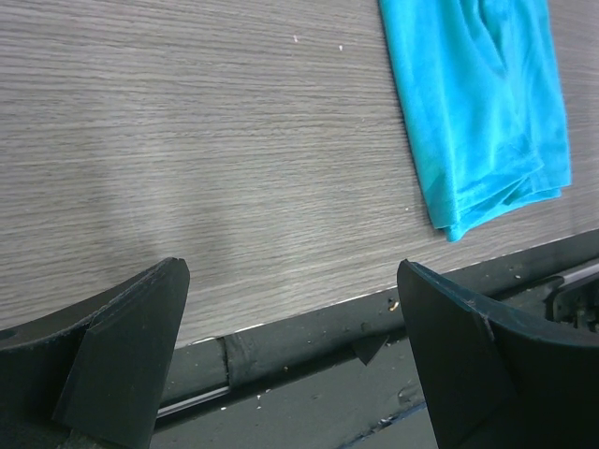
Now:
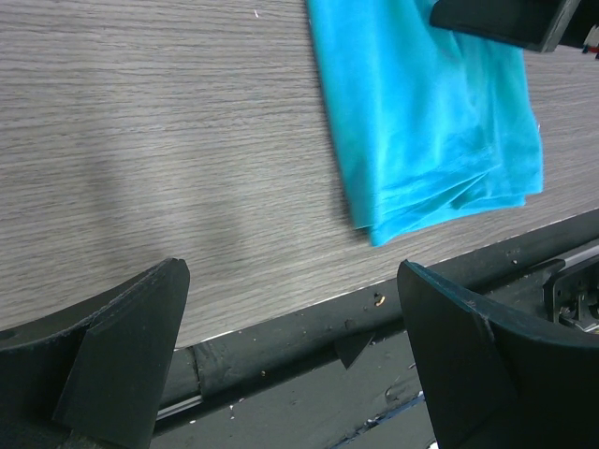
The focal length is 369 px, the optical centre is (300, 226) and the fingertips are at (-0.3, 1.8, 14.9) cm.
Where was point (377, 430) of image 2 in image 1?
[390, 430]
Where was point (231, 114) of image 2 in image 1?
[271, 125]
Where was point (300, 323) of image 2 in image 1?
[321, 322]
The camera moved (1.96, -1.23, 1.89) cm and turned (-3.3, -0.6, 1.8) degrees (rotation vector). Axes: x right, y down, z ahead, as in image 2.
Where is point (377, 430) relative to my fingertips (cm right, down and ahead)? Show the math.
Same point in image 1: (390, 430)
Lens distortion: small
Corrected for the turn = (390, 430) rotated by (3.3, 0.6, -1.8) degrees = (397, 401)
Parallax in y = 401 - 430 = -29 px
Pixels from centre = 401 - 226 = 175 px
Depth = (focal length · move down - pixels from centre · move ahead) / parallax = (369 · (-1.23) - 175 · 1.89) / (-29) = (-453.87 - 330.75) / (-29) = -784.62 / (-29) = 27.1 cm
Right of the camera ≈ 5.7 cm
Down from the camera ≈ 15.2 cm
From the fingertips = (right, down, depth) - fingertips = (5.7, 15.2, 27.1) - (-0.3, 1.8, 14.9) = (6.0, 13.4, 12.2) cm
Would the fingertips close on that exact spot? no
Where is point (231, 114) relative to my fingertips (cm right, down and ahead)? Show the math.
Same point in image 1: (271, 125)
Lens distortion: small
Corrected for the turn = (271, 125) rotated by (3.3, 0.6, -1.8) degrees = (271, 103)
Parallax in x = 271 - 231 = 40 px
Pixels from centre = 271 - 300 = -29 px
Depth = (focal length · move right - pixels from centre · move ahead) / parallax = (369 · 1.96 - (-29) · 1.89) / 40 = (723.24 - (-54.81)) / 40 = 778.05 / 40 = 19.5 cm
Right of the camera = (x - centre x) · depth / focal length = (231 - 300) · 19.5 / 369 = -3.6 cm
Down from the camera = (y - centre y) · depth / focal length = (114 - 226) · 19.5 / 369 = -5.9 cm
From the fingertips = (right, down, depth) - fingertips = (-3.6, -5.9, 19.5) - (-0.3, 1.8, 14.9) = (-3.3, -7.7, 4.6) cm
Would the fingertips close on that exact spot? no
